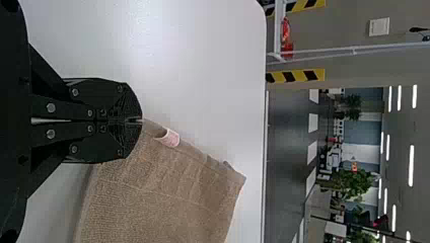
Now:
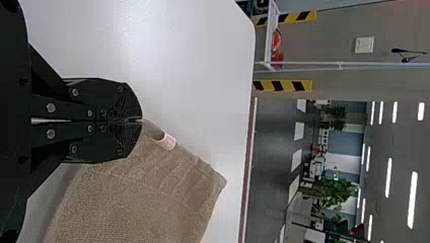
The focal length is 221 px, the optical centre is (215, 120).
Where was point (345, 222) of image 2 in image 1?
[366, 213]
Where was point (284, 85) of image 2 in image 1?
[296, 75]
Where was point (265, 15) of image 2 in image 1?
[272, 5]
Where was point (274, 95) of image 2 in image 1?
[285, 87]
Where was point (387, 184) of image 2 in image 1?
[410, 173]
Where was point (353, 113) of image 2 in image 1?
[369, 101]
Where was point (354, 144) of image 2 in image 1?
[372, 133]
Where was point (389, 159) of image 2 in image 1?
[411, 146]
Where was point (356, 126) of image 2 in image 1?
[372, 114]
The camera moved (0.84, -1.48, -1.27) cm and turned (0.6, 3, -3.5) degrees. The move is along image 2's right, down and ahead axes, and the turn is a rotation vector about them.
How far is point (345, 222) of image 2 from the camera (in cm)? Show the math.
Same point in image 1: (366, 213)
Lens distortion: small
Corrected for the turn = (366, 213) rotated by (-0.6, -3, 3.5) degrees = (344, 221)
Parallax in x = 344 − 345 = -1 px, too small to triangulate
Estimated depth ≈ 560.2 cm
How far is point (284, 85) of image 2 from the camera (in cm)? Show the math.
Same point in image 1: (296, 75)
Lens distortion: small
Corrected for the turn = (296, 75) rotated by (-0.6, -3, 3.5) degrees = (285, 83)
Parallax in y = 83 − 85 = -2 px, too small to triangulate
Estimated depth ≈ 203.1 cm
